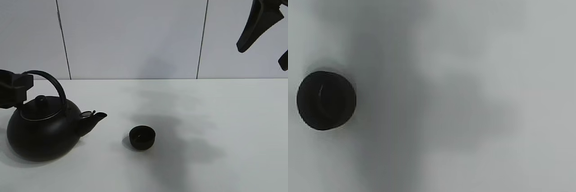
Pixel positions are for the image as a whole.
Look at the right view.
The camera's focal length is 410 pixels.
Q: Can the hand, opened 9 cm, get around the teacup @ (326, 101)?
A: Yes.
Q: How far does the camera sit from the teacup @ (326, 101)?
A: 31.3 cm.
